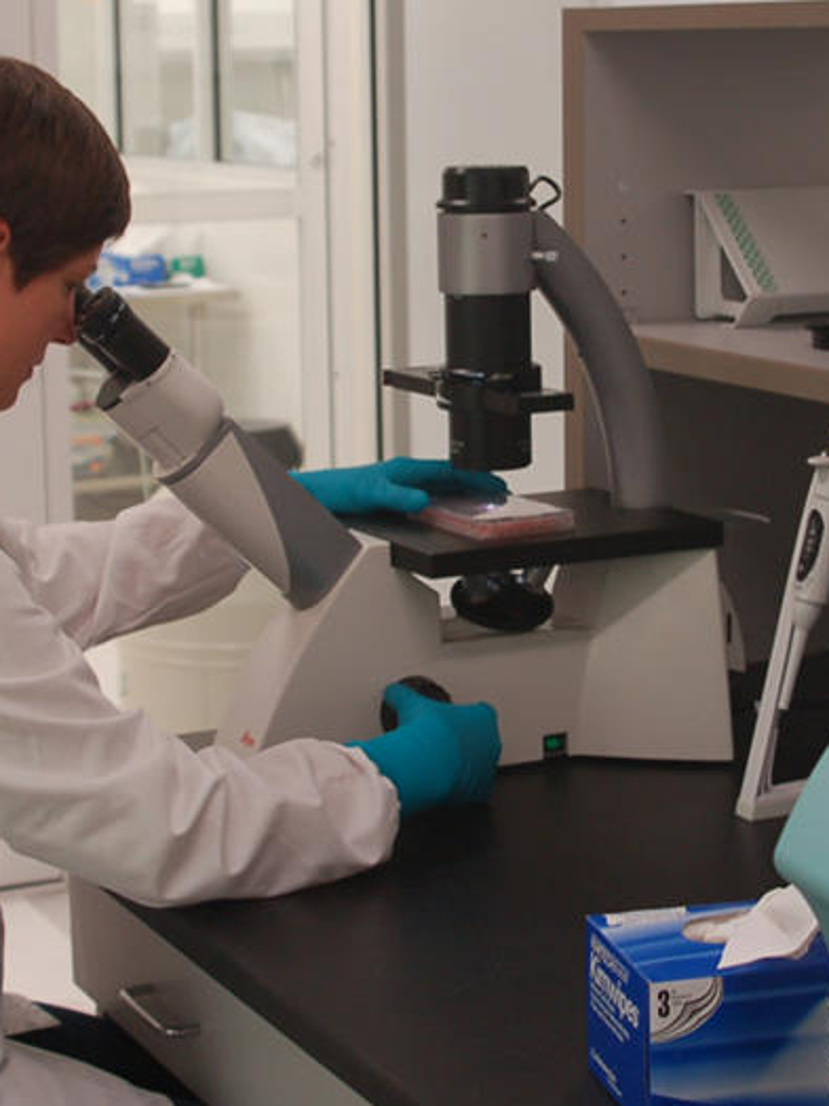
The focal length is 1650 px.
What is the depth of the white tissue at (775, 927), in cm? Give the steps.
Endpoints: (731, 927), (819, 927)
Real size: about 4.7 cm
Apparent size = 819 - 731 = 88 px
Distance = focal length * real size / apparent size = 1650 * 4.7 / 88 = 88.1 cm
